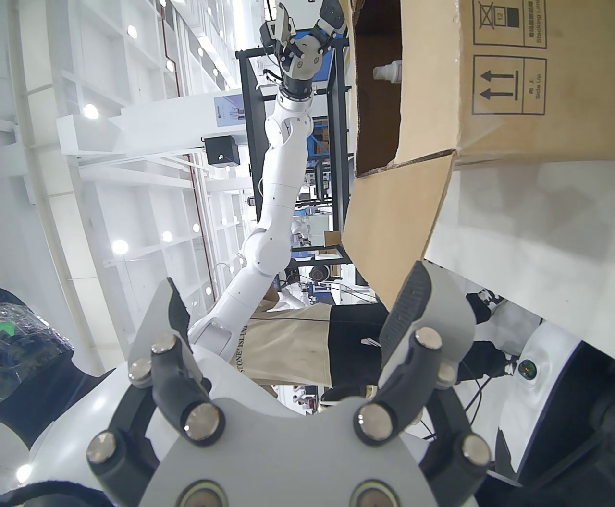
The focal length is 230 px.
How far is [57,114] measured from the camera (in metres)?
2.470

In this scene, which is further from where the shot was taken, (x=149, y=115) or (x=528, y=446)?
(x=149, y=115)

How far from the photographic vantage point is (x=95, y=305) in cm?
300.1

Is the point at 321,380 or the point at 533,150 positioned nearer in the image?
the point at 533,150

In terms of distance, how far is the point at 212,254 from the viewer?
18.084 ft

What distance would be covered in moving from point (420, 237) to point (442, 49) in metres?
0.125

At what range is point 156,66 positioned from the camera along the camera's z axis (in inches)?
150.74

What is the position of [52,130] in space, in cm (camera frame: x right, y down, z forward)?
(-293.2, -155.5, 252.3)

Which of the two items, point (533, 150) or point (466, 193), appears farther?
point (466, 193)

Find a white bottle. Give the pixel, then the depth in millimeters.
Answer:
(388, 72), 286 millimeters

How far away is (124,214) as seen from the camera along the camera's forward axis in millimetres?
3607

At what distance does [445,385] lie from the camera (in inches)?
2.89

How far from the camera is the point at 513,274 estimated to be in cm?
27.4

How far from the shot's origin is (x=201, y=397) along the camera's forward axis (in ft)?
0.217

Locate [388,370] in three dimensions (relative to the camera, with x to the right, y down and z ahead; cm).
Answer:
(3.1, 3.9, 7.9)

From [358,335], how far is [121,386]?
87.3 centimetres

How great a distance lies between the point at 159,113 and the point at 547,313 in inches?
165.81
